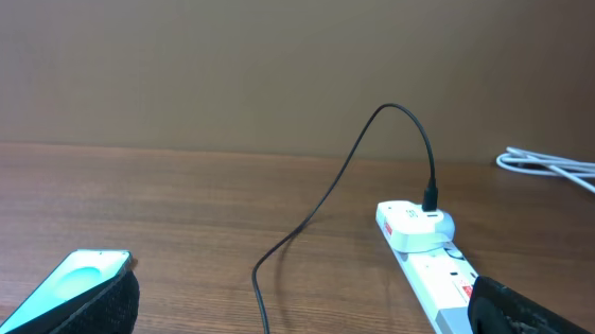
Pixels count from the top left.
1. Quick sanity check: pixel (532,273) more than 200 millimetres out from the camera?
Yes.
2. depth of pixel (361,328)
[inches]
That's 11.9 inches.
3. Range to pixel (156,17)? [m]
That's 0.561 metres.
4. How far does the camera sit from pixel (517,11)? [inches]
Roughly 20.4 inches.
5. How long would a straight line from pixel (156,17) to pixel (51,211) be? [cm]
Roughly 33.4 centimetres in a straight line.
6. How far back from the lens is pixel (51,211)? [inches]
18.3 inches from the camera.
